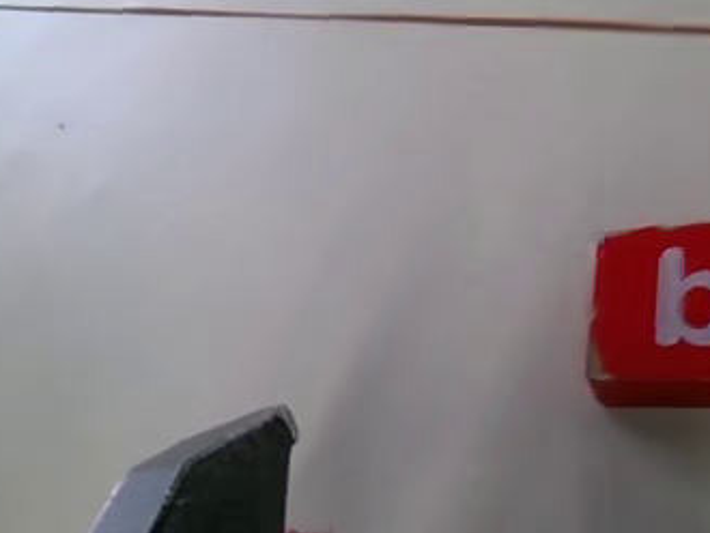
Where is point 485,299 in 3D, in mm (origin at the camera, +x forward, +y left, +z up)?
(148, -23, -6)

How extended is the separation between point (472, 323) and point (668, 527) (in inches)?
1.92

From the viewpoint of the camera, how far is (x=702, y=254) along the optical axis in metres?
0.128

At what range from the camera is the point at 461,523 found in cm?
12.3

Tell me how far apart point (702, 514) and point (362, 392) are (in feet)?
0.194

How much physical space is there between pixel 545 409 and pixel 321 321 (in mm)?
47

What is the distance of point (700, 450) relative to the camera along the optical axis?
0.117 m

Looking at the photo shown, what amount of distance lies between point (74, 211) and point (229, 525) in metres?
0.142

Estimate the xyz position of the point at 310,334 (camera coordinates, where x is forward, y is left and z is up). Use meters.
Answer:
(0.157, 0.008, -0.013)

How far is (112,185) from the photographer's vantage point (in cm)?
21.1

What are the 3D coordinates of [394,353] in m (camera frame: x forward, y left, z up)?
(0.147, -0.007, -0.015)

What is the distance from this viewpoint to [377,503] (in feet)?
0.425

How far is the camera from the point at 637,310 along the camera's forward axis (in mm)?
127

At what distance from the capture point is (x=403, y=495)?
0.423 feet

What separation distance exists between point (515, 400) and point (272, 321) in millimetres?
52

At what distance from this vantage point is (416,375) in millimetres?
143

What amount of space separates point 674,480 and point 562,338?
31mm

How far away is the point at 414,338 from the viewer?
148 millimetres
